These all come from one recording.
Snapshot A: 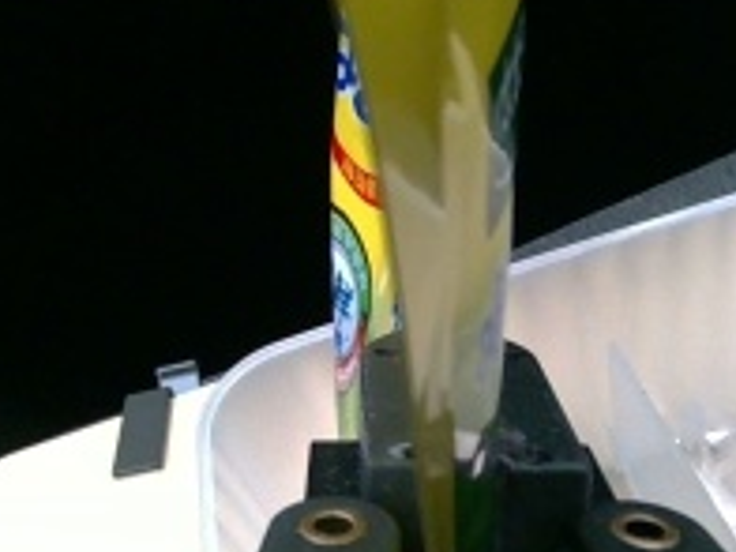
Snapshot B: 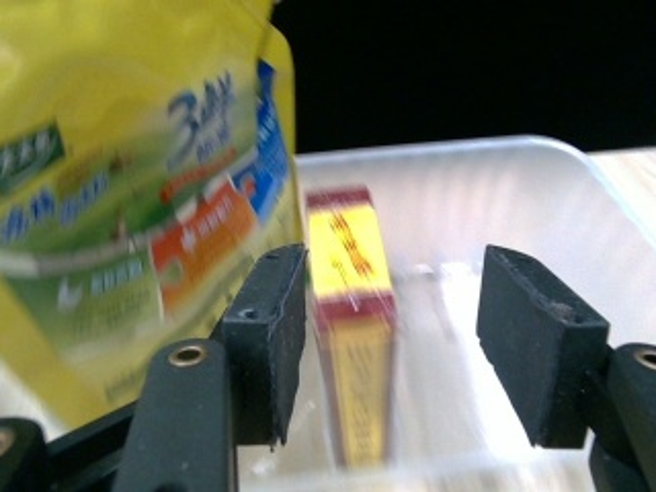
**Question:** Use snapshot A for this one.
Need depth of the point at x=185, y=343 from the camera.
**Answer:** 100.5 centimeters.

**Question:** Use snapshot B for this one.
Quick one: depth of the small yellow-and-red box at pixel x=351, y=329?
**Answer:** 12.8 centimeters.

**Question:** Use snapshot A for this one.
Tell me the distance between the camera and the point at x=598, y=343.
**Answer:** 23.7 centimeters.

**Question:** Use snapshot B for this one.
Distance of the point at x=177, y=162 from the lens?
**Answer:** 13.7 centimeters.

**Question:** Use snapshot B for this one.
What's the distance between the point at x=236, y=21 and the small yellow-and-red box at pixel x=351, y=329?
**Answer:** 9.7 centimeters.

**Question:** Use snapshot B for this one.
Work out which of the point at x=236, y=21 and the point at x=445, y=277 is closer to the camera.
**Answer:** The point at x=236, y=21.

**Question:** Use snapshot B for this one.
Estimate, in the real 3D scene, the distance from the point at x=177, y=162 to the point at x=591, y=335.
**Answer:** 11.8 centimeters.

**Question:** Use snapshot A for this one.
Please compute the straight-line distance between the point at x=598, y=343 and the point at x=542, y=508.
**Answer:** 17.3 centimeters.

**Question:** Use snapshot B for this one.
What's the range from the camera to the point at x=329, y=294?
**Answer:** 12.9 centimeters.

